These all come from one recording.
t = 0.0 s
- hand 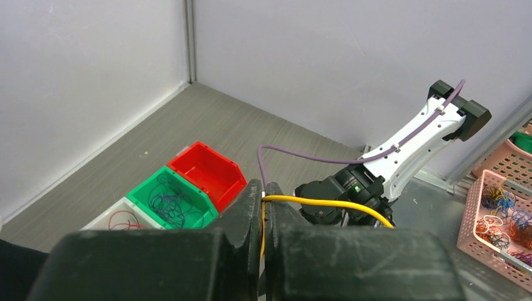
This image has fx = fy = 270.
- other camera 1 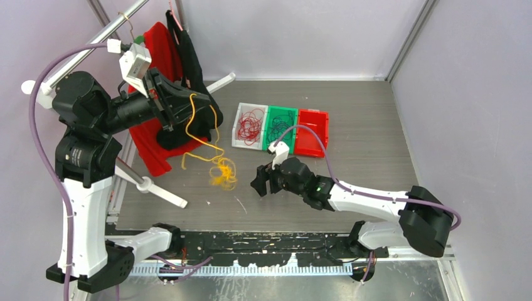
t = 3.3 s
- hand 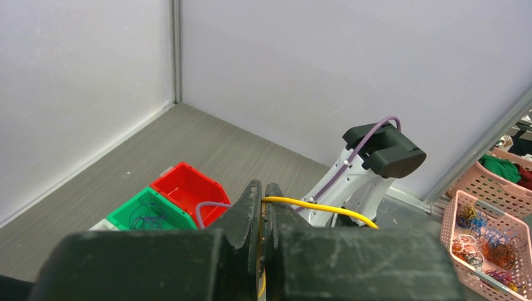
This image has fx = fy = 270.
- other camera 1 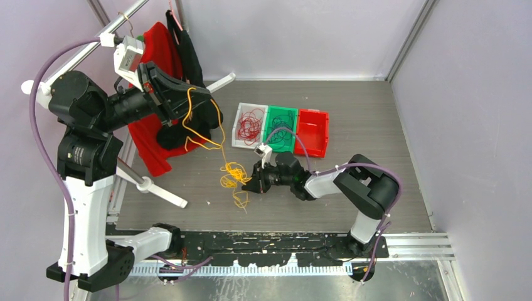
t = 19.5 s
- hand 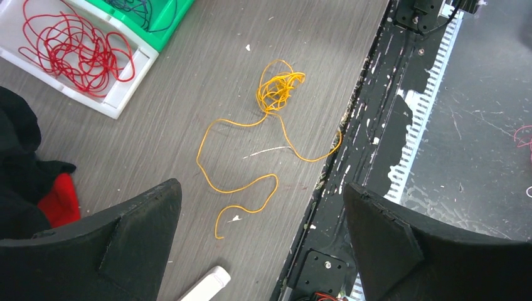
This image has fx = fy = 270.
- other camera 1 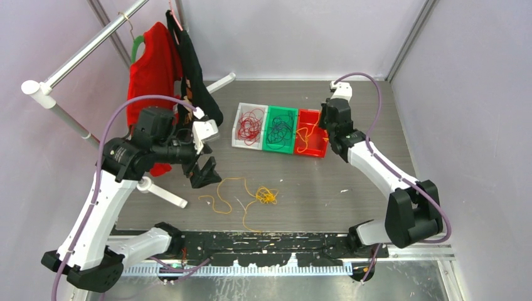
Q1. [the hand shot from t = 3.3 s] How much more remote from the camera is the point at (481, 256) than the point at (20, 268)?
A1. Roughly 18.3 centimetres farther from the camera.

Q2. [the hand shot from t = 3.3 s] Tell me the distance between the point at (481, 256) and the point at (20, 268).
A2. Around 114.2 centimetres.

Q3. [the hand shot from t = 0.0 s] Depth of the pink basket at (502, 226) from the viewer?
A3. Approximately 75.3 centimetres.

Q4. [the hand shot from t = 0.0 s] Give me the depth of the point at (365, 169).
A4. The camera is 47.6 centimetres from the point at (365, 169).

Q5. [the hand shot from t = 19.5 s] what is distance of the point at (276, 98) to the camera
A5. The depth is 44.9 centimetres.

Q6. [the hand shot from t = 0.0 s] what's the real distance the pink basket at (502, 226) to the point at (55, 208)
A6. 118.7 centimetres

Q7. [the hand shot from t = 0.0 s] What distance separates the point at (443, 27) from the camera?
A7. It's roughly 65.6 centimetres from the lens.

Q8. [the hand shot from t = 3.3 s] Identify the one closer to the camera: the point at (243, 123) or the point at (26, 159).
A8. That's the point at (26, 159).

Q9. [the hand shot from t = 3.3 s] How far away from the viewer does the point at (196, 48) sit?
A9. 95.2 centimetres.

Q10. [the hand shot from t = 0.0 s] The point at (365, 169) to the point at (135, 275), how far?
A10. Around 48.4 centimetres.

